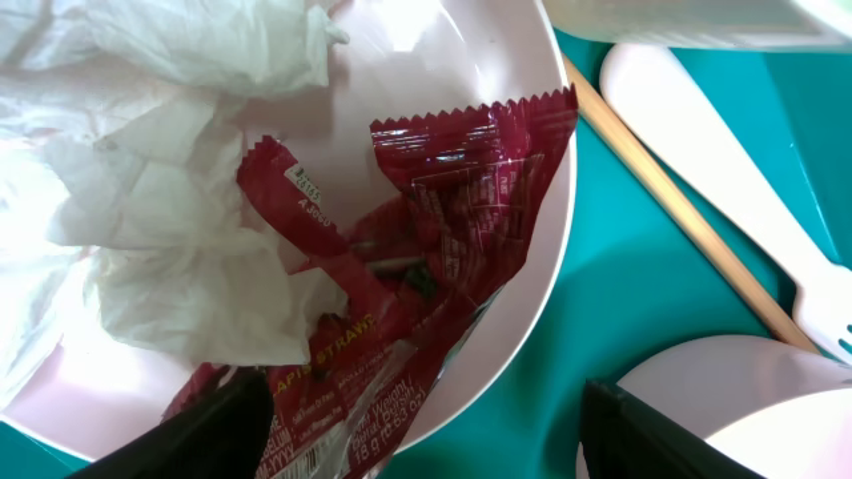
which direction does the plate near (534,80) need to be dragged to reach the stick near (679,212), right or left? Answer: right
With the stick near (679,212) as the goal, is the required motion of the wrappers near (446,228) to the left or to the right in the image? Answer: right
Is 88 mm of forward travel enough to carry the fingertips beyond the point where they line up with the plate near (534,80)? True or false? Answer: true
